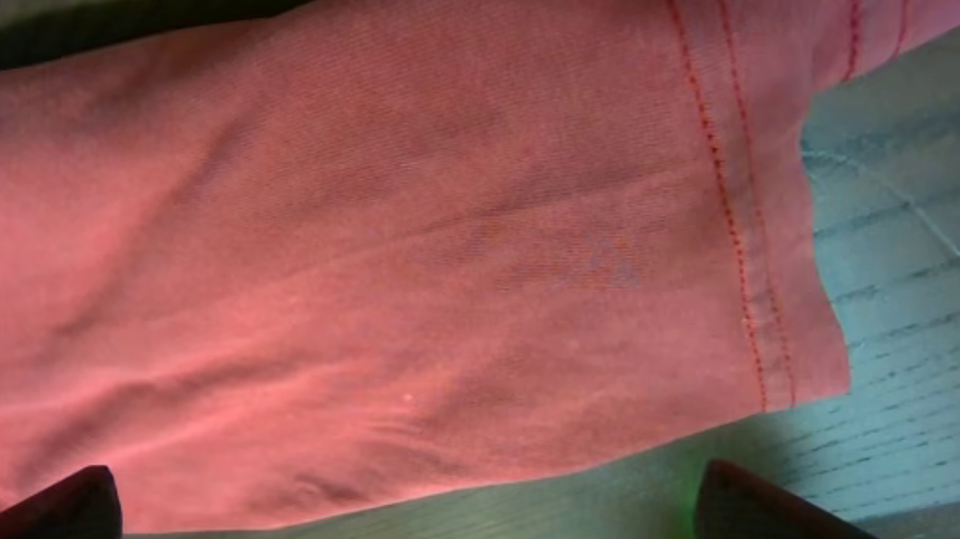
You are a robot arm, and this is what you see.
Prompt: How far ahead along the tool axis is the red fabric near [354, 255] from the TCP in mm?
Response: 60 millimetres.

Prompt: how much do we shift the wrist sideways to center the fingers on the red fabric near [354, 255]
(in mm)
Response: 12 millimetres left.

